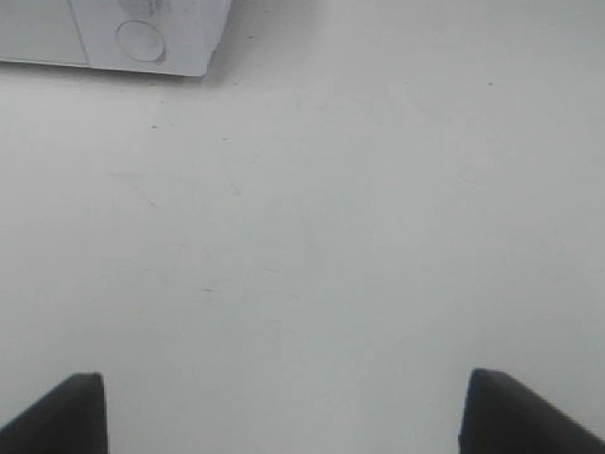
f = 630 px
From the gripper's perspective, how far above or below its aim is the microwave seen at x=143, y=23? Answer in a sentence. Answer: It's 6.3 centimetres up.
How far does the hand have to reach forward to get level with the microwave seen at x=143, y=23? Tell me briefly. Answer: Still 38.2 centimetres.
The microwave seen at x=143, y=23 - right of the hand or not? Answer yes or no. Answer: No.
